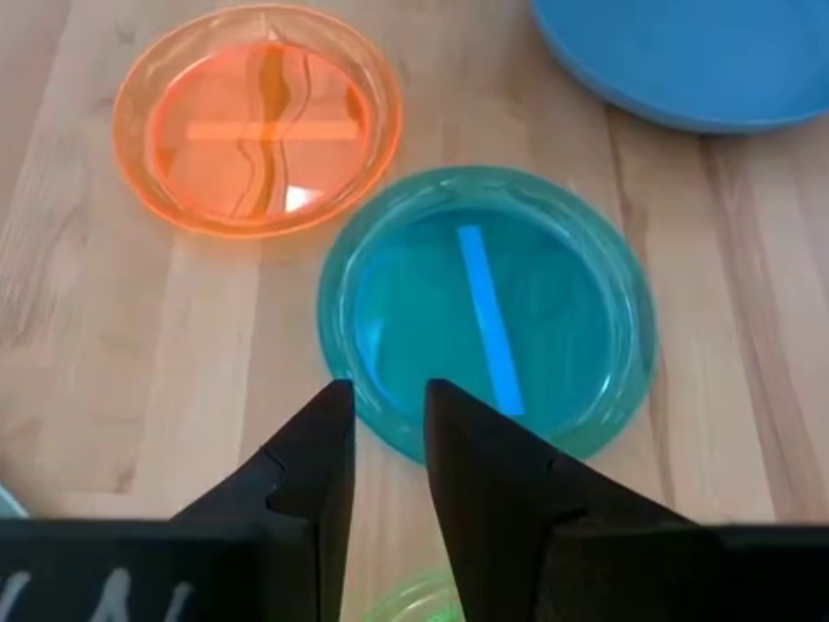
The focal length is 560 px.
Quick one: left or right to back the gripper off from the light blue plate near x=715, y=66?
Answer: left
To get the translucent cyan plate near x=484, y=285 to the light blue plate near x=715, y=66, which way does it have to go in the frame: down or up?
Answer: up
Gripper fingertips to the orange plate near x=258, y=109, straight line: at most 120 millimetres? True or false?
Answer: false
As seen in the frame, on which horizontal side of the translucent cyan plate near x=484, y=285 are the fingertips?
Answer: left
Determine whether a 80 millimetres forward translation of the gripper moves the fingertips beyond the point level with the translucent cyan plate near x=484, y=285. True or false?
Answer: false
